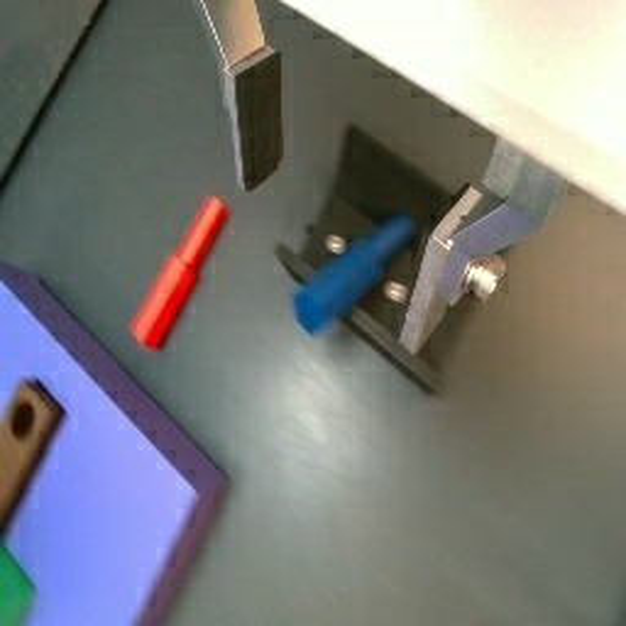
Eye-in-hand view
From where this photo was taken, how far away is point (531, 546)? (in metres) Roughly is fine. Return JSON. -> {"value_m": 0.24}
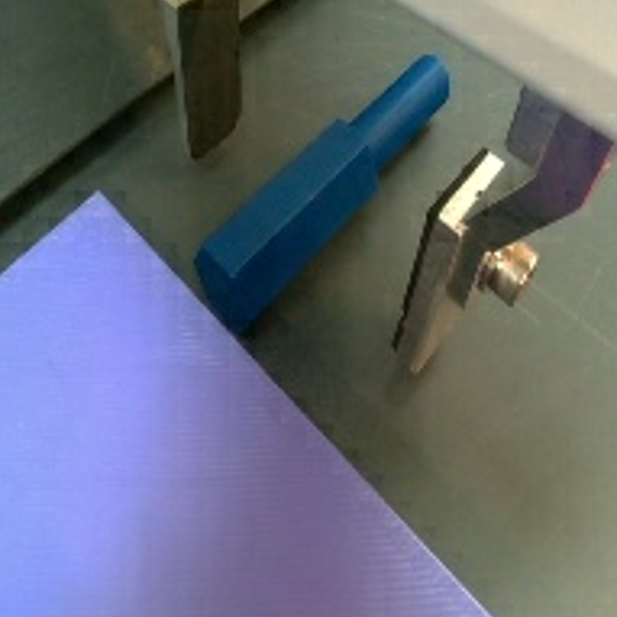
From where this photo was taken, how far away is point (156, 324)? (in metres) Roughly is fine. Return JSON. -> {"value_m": 0.08}
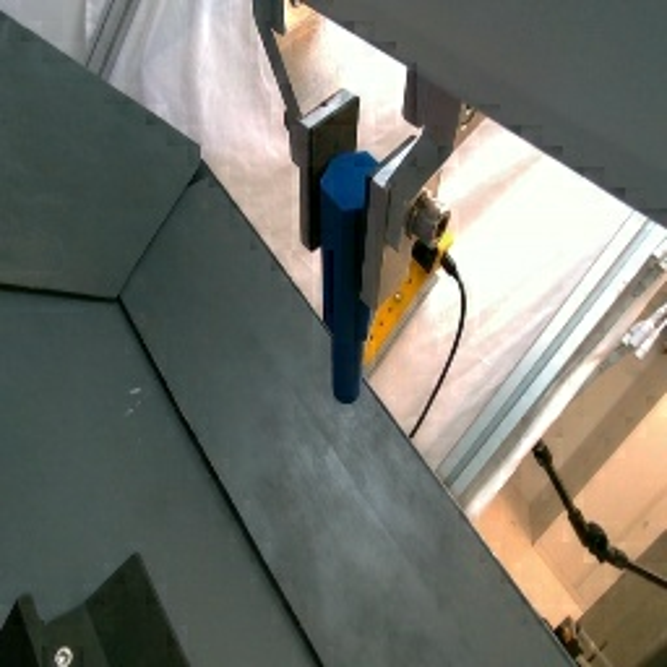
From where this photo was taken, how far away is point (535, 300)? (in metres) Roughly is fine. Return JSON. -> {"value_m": 0.57}
